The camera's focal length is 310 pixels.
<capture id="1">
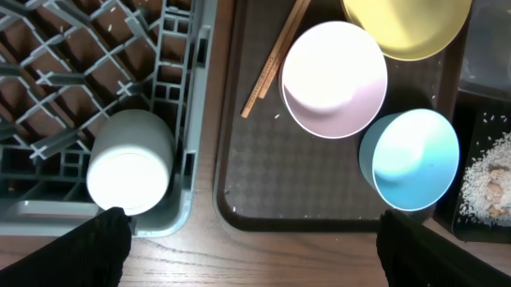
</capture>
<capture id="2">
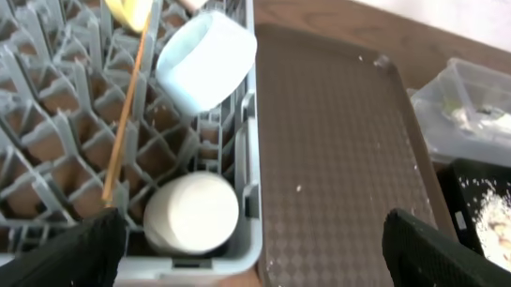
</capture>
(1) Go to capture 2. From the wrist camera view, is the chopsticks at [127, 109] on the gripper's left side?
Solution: yes
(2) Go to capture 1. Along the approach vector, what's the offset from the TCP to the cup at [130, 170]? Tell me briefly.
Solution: The cup at [130, 170]: 10.8 cm.
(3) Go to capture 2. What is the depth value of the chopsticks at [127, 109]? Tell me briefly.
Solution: Roughly 32.1 cm from the viewpoint.
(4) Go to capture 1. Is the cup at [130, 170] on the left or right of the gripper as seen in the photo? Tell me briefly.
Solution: Easy: left.
